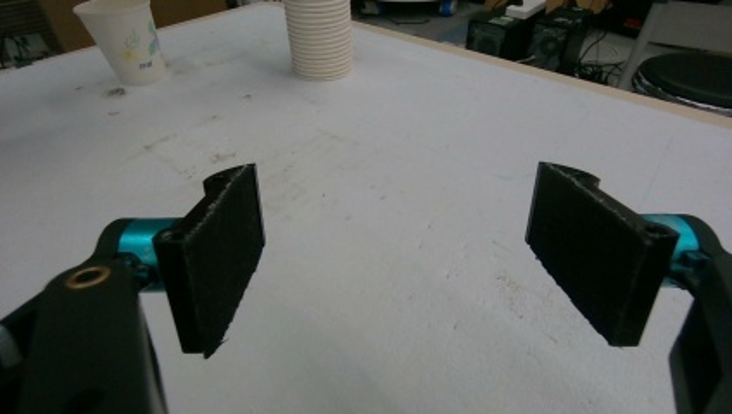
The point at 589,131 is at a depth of 34.0 centimeters.
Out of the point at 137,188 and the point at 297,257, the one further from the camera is the point at 137,188.
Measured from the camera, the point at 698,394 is 6.2 centimeters away.
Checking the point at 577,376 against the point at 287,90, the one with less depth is the point at 577,376.
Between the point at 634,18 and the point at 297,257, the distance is 283.7 centimeters.
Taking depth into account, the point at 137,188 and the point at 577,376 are 31.8 centimeters apart.
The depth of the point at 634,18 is 223.0 centimeters.
